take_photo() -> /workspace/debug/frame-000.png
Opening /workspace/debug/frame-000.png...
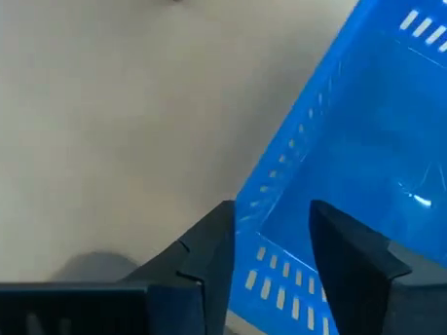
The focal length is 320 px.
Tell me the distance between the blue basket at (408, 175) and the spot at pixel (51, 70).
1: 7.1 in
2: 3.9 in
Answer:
1: 7.1 in
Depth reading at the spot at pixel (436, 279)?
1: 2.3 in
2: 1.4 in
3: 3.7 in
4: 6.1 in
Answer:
1: 2.3 in
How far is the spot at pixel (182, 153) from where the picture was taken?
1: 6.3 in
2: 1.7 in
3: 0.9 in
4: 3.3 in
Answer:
1: 6.3 in
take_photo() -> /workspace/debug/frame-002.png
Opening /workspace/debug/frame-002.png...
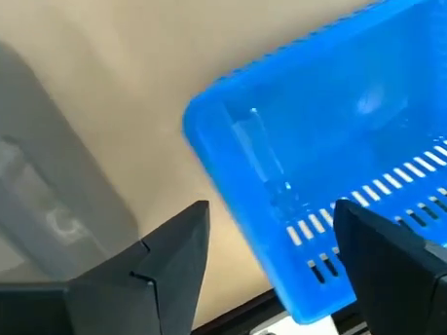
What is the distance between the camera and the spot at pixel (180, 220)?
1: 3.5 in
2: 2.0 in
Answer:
1: 3.5 in
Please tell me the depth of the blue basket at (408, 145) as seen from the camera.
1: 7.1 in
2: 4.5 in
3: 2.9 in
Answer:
1: 7.1 in
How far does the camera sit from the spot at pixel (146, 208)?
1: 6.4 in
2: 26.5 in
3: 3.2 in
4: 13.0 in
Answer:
1: 6.4 in
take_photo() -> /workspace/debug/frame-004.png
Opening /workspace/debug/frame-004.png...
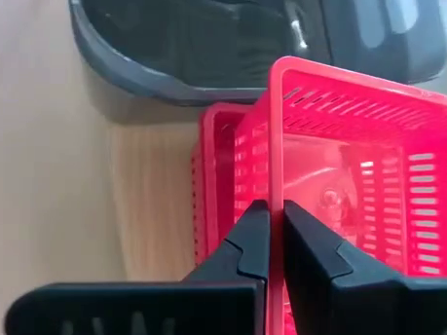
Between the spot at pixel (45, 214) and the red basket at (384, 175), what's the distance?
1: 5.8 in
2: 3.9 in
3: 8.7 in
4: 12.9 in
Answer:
3: 8.7 in
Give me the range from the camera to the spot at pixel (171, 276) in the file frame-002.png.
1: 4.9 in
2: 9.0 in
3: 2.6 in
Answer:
3: 2.6 in
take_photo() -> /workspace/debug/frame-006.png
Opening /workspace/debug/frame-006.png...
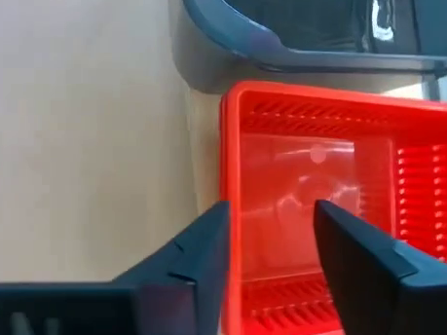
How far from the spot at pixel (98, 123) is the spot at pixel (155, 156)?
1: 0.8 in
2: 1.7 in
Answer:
2: 1.7 in
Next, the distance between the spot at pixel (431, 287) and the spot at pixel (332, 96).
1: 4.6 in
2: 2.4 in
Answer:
1: 4.6 in
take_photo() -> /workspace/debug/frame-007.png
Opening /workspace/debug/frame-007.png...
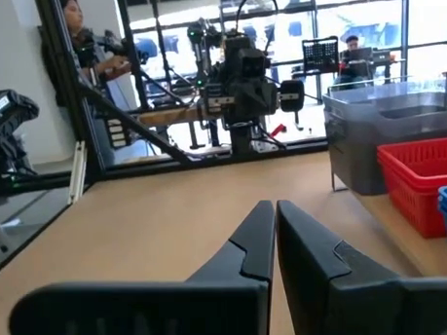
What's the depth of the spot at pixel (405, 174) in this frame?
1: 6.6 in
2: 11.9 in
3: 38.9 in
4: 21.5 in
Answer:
2: 11.9 in
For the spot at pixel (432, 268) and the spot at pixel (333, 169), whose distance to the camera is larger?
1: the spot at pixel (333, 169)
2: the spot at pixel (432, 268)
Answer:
1: the spot at pixel (333, 169)
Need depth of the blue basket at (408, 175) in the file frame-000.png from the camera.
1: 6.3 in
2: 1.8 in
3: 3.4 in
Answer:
1: 6.3 in
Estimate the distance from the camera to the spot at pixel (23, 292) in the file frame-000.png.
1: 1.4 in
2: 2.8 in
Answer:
1: 1.4 in
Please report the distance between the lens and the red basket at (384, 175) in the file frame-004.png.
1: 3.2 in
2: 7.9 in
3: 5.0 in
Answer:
2: 7.9 in
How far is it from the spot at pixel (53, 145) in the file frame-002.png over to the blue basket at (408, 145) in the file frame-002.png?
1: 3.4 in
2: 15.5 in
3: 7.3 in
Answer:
3: 7.3 in
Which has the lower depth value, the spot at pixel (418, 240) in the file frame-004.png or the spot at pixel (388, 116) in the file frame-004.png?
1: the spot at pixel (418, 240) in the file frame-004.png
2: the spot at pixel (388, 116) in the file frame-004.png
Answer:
2: the spot at pixel (388, 116) in the file frame-004.png
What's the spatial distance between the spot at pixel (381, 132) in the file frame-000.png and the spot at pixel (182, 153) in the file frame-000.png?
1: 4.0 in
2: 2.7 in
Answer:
1: 4.0 in
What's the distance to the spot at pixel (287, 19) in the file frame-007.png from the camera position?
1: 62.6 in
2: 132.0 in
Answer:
2: 132.0 in
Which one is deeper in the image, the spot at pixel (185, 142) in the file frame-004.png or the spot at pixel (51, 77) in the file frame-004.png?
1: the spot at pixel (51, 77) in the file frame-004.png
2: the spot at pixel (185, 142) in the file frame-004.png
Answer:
2: the spot at pixel (185, 142) in the file frame-004.png
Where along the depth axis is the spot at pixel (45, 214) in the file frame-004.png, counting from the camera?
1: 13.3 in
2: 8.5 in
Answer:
2: 8.5 in
